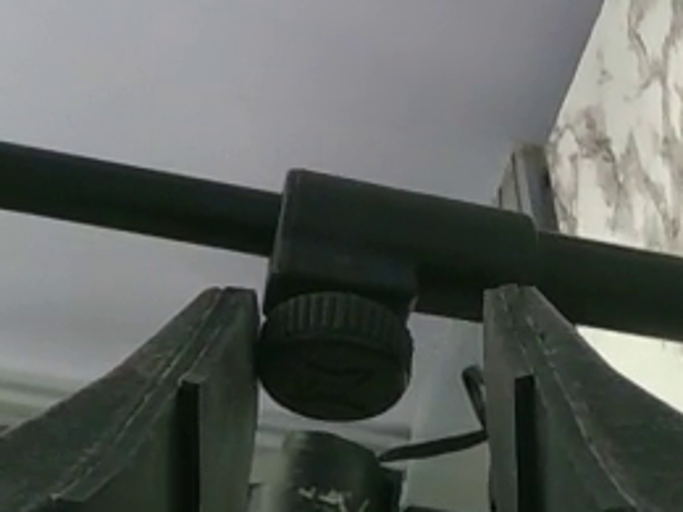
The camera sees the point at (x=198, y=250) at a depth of 73.9cm.
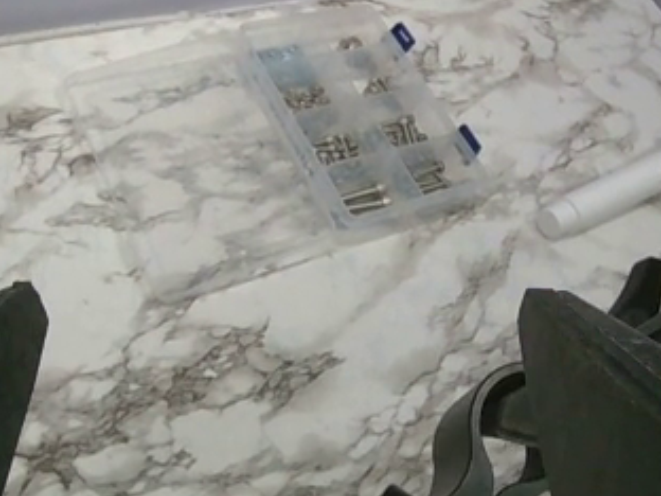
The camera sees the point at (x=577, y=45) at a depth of 83.4cm.
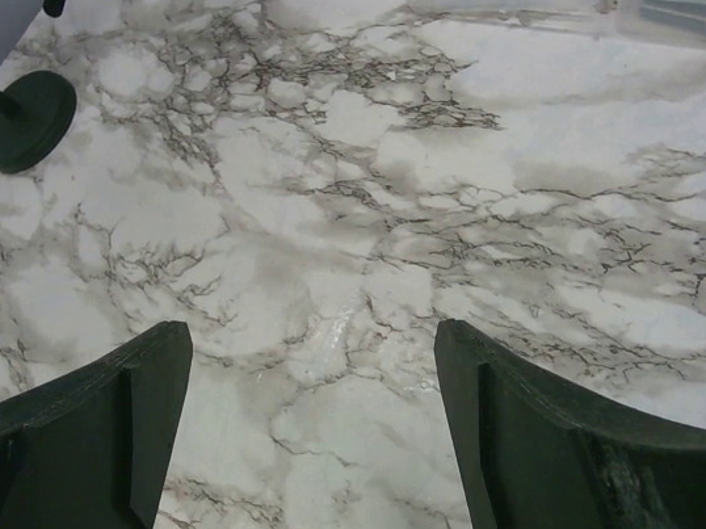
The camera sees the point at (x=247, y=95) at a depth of 40.5cm.
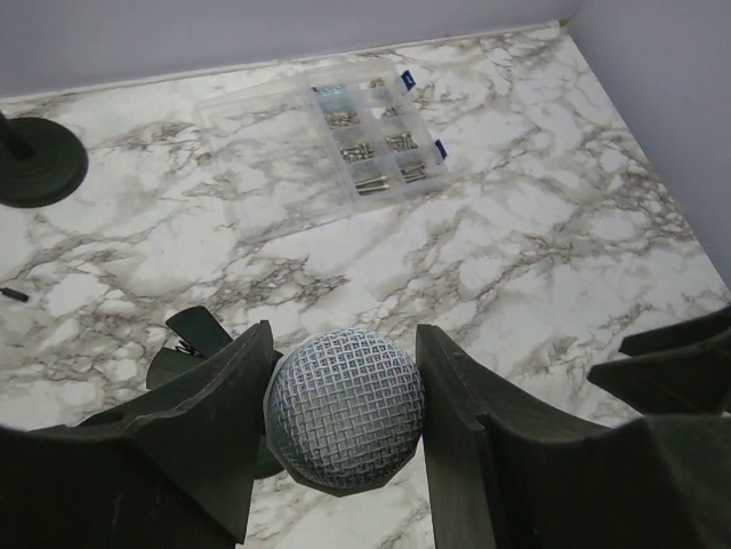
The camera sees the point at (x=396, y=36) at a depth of 67.6cm.
